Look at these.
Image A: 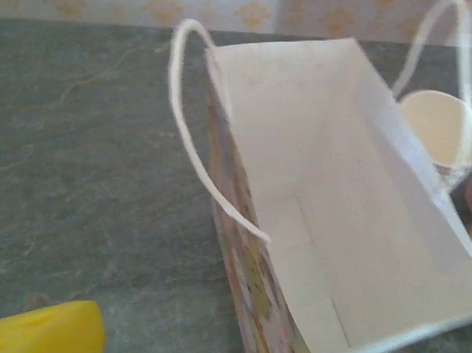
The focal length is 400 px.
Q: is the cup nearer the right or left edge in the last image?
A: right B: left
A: A: right
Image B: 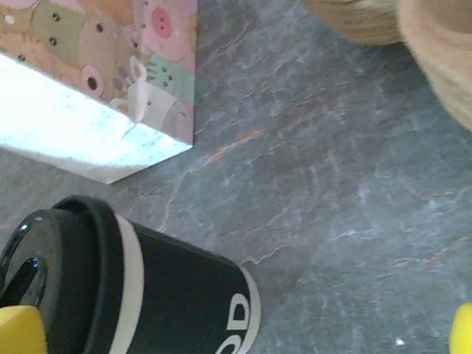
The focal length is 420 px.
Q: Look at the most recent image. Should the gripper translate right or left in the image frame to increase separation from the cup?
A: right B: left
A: A: right
